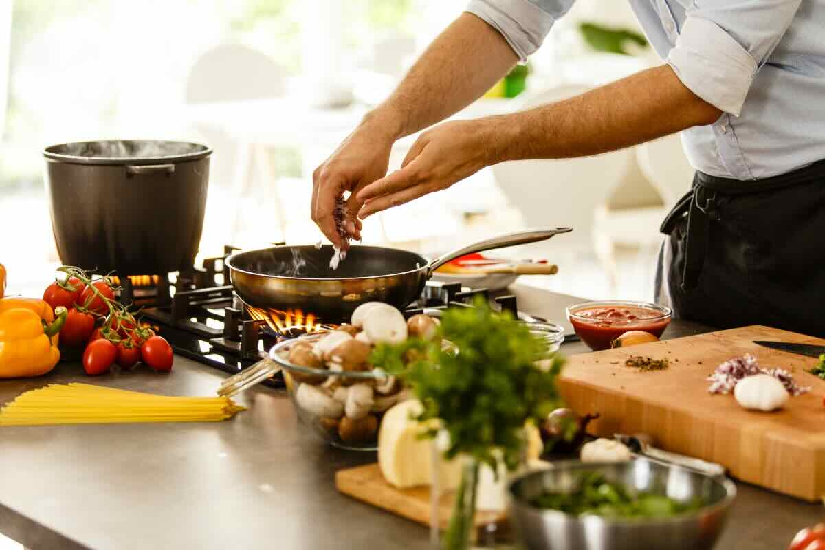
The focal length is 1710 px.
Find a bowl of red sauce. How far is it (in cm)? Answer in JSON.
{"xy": [616, 320], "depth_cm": 245.4}
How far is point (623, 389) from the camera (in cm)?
205.2
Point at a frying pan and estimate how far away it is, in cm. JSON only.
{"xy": [350, 277], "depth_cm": 250.4}
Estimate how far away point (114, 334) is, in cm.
239.7
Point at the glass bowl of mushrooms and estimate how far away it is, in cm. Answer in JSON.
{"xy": [347, 375], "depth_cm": 192.4}
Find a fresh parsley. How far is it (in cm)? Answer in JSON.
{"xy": [478, 381], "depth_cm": 156.9}
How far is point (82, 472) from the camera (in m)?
1.964
